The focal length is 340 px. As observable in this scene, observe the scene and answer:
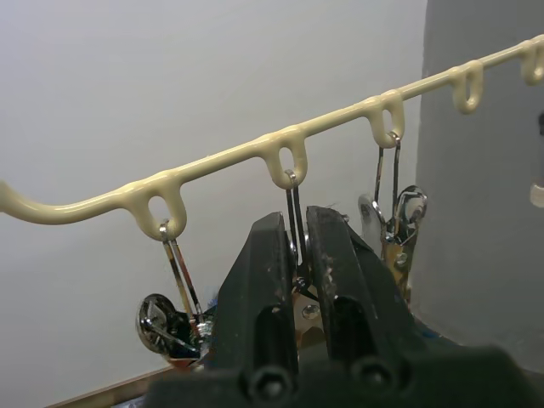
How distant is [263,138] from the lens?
4.54 inches

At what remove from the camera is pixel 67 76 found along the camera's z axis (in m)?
0.594

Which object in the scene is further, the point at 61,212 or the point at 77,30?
the point at 77,30

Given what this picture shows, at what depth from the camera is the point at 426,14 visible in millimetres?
727

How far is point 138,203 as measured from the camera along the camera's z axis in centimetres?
10.8

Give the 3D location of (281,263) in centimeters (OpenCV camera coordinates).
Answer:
(0.2, 1.3, 7.6)

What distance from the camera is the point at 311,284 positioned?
0.324 feet

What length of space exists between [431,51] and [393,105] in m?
0.743

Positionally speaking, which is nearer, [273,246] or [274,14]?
[273,246]

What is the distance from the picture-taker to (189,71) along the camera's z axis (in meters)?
0.649

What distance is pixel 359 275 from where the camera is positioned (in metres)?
0.069

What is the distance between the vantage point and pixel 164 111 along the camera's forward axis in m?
0.652

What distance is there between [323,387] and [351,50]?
0.776 m

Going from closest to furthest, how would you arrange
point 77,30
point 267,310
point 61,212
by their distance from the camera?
point 267,310 < point 61,212 < point 77,30

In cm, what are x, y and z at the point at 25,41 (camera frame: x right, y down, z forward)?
(-40.0, -26.7, 54.3)

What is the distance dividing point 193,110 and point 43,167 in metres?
0.302

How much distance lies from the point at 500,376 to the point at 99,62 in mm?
703
